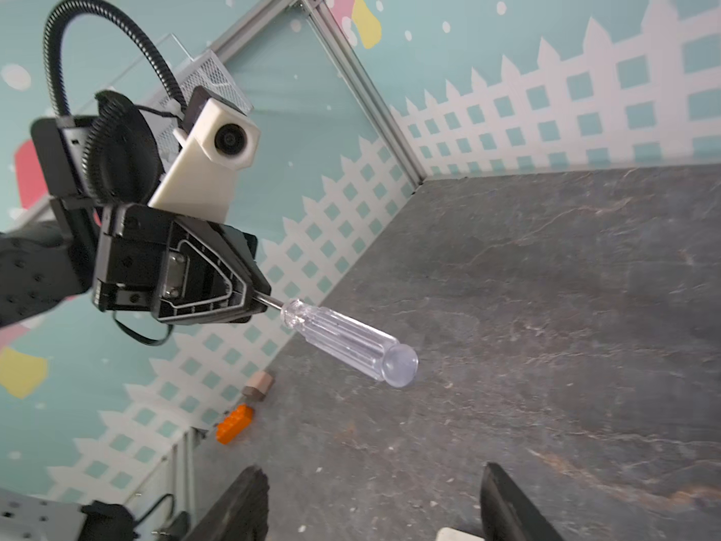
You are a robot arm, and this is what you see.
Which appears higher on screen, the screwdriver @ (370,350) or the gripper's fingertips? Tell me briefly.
In the photo, the screwdriver @ (370,350) appears higher than the gripper's fingertips.

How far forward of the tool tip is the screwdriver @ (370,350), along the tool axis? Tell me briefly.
It's 5.0 centimetres.

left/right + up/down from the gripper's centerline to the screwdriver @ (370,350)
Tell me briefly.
That's 0.0 centimetres right and 0.8 centimetres up.

